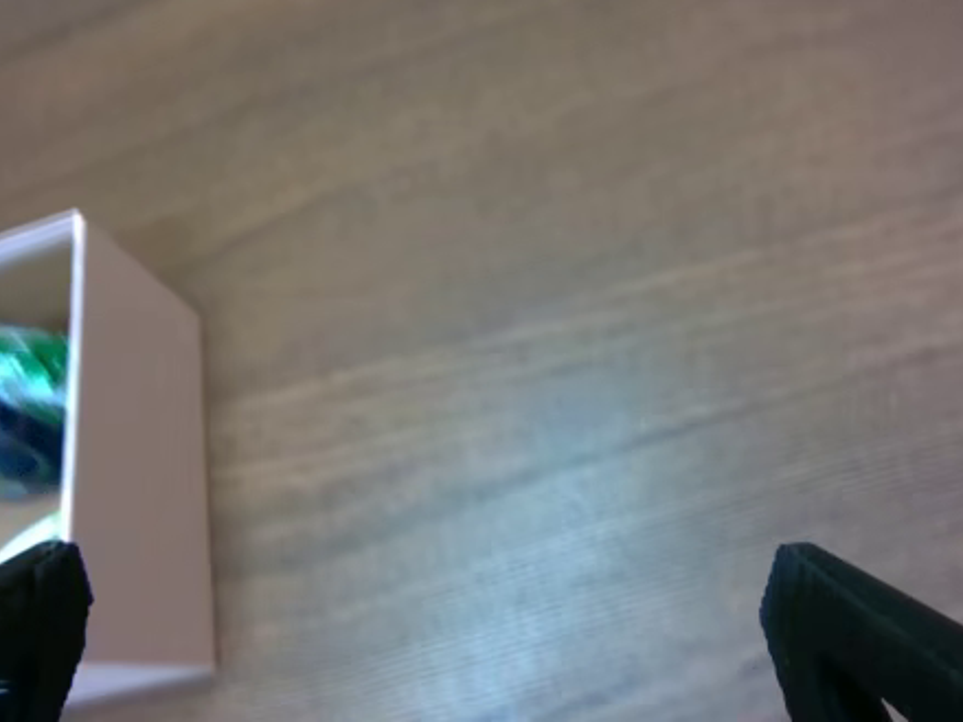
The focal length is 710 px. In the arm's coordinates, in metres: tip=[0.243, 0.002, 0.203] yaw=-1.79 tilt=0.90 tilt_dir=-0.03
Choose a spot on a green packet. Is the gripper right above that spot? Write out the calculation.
Green packet: pixel (14, 367)
Where the gripper would land: (541, 643)
Offset right in the picture: about -0.205 m
Offset up in the picture: about 0.102 m
Picture right, in the arm's axes = (cos(yaw), sin(yaw)) = (cos(-1.79), sin(-1.79)) = (-0.217, -0.976)
Picture up, in the arm's axes = (-sin(yaw), cos(yaw)) = (0.976, -0.217)
Move = offset right * picture right + offset up * picture up = -0.205 * (-0.217, -0.976) + 0.102 * (0.976, -0.217) = (0.144, 0.178) m
Goal = tip + move = (0.243, 0.002) + (0.144, 0.178) = (0.387, 0.180) m
Length of the move = sqrt(0.144^2 + 0.178^2) = 0.229 m
Lined up (within 0.02 m)? 0.229 >= 0.02, so no
